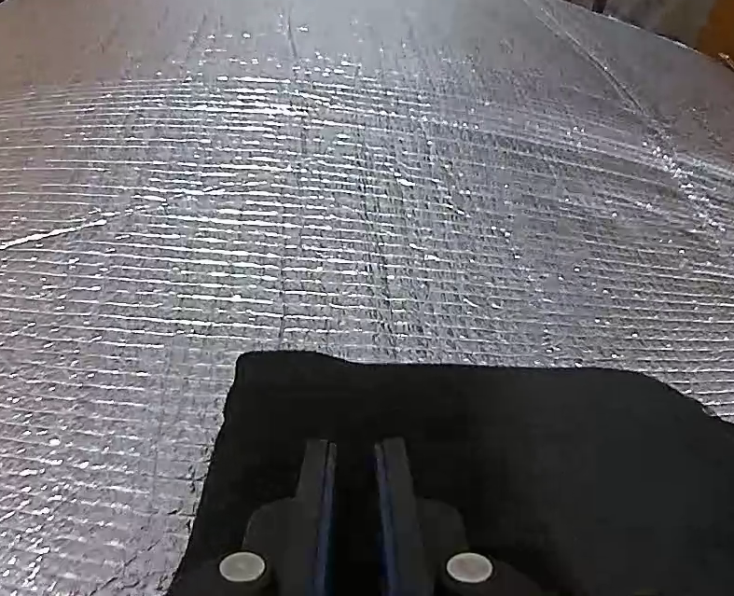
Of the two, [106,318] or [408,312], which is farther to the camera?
[408,312]

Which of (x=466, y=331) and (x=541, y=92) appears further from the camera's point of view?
(x=541, y=92)

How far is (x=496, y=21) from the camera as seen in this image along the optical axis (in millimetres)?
401

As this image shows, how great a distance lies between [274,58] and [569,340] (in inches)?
8.37

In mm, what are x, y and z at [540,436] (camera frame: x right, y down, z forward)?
(46, 37, 145)

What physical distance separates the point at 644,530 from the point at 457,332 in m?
0.081

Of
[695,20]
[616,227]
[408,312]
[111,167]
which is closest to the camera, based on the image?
[408,312]

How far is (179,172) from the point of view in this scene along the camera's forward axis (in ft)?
0.678

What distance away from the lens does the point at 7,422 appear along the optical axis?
5.00 inches

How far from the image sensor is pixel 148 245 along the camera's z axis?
0.178m

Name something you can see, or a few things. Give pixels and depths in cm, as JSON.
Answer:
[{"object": "black garment", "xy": [515, 444], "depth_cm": 14.2}, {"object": "foil-covered table", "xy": [272, 173], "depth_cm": 21.3}]

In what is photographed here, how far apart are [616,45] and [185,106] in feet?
1.280

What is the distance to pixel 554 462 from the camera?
14.0 centimetres

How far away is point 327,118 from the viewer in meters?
0.247

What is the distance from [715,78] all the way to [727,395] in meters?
0.444

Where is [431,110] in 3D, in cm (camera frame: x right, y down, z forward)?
(3.2, -9.2, 27.0)

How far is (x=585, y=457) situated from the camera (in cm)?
14.2

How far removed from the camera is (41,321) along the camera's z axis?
150 mm
